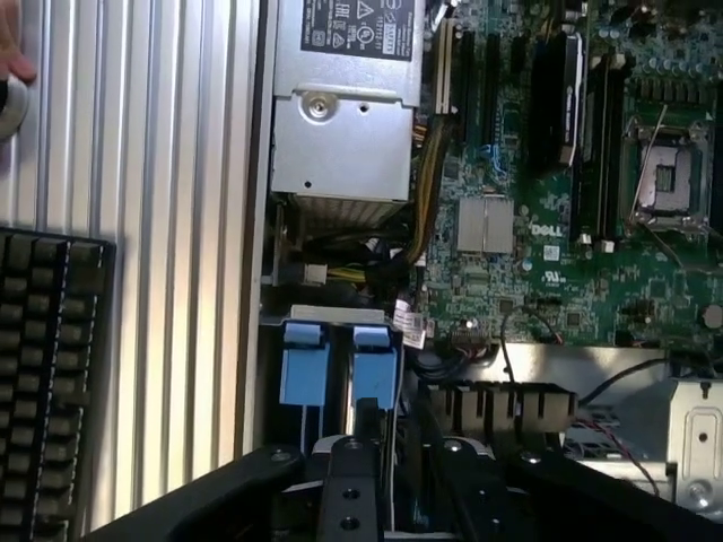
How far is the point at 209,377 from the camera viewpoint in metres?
0.370

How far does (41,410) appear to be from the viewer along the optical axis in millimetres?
323

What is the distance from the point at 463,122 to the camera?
0.349m

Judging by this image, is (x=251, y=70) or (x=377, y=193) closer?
(x=377, y=193)

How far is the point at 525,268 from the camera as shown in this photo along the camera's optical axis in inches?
13.94

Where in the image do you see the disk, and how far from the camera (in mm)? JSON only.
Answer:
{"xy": [376, 373], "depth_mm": 213}

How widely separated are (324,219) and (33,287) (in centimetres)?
22.7

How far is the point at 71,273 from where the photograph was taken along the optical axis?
0.326 meters

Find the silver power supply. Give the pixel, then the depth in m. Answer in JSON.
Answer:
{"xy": [339, 147], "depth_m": 0.202}

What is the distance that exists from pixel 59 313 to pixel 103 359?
0.173 feet

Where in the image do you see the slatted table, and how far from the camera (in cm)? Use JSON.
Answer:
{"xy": [170, 227], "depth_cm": 36.3}

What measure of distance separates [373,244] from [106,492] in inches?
11.75

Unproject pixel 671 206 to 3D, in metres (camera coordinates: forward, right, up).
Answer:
(0.369, 0.261, 0.059)

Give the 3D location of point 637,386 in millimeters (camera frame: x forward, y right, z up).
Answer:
(381, 239, -96)

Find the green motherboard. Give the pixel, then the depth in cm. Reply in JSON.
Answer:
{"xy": [543, 227], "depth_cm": 36.3}

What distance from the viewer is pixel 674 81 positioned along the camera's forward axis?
1.217 feet

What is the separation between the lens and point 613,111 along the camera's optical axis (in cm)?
36.1

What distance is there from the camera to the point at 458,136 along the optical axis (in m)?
0.355

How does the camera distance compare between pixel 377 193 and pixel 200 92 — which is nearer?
pixel 377 193

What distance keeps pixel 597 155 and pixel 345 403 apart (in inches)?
10.63

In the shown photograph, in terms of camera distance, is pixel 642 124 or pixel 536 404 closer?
pixel 536 404

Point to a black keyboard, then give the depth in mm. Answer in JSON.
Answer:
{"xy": [44, 385], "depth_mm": 323}
